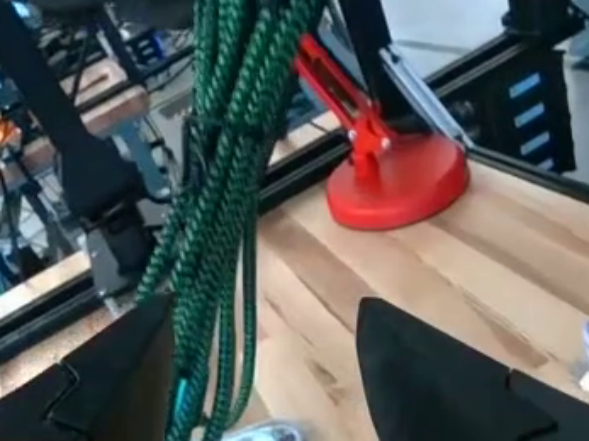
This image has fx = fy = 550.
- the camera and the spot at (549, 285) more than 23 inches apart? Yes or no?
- no
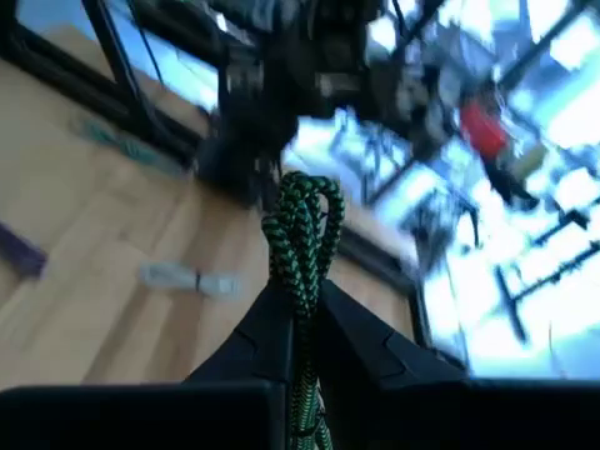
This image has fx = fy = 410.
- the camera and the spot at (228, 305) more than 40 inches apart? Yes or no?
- no
